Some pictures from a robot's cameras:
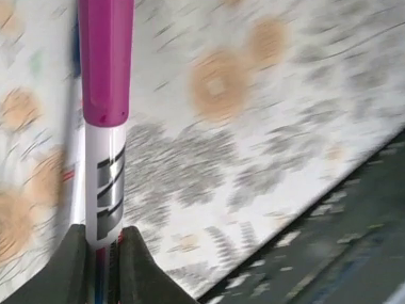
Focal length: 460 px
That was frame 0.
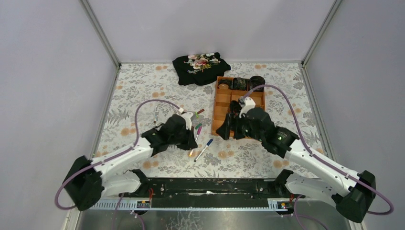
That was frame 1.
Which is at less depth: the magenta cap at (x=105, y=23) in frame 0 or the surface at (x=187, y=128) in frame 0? The magenta cap at (x=105, y=23) in frame 0
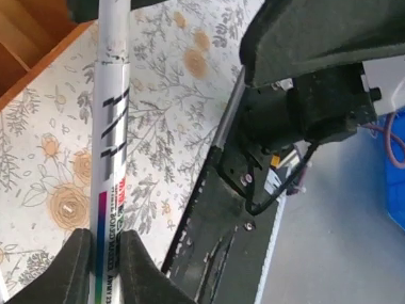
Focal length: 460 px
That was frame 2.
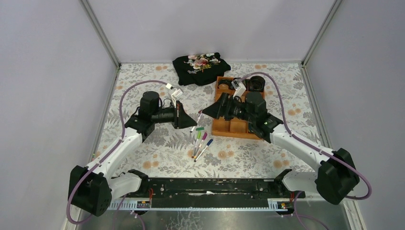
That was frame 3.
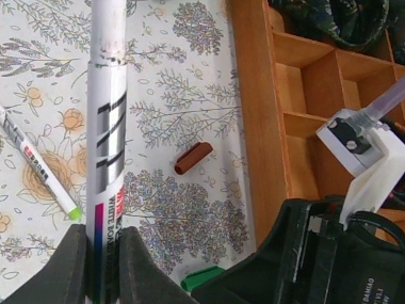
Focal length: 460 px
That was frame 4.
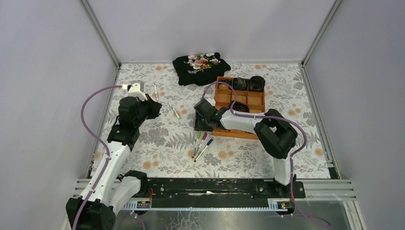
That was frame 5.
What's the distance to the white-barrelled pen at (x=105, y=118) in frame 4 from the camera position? 4.4 inches
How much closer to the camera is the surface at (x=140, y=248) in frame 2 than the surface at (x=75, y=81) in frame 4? 10.6 inches
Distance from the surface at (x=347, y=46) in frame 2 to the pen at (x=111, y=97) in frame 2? 2.6 inches
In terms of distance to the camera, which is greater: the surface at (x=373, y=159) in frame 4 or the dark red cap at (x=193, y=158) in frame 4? The dark red cap at (x=193, y=158) in frame 4
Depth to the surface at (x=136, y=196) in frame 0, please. 9.8 inches
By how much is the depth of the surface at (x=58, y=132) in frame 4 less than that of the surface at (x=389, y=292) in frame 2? 15.2 inches
